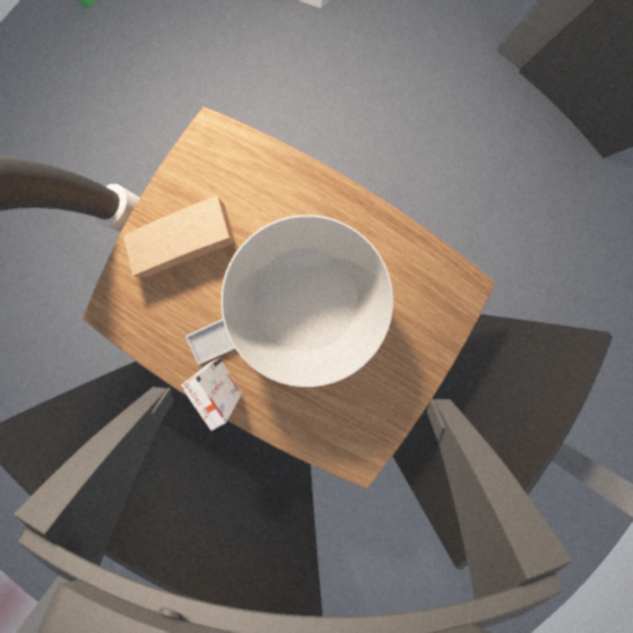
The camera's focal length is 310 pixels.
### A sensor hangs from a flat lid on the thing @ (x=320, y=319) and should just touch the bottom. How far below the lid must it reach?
13.4 centimetres

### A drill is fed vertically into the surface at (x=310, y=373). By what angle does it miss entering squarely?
84°

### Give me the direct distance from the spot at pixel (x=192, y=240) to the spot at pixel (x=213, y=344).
19.5 centimetres

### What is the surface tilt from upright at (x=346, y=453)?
90°

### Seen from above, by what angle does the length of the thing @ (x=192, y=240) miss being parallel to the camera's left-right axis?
17°

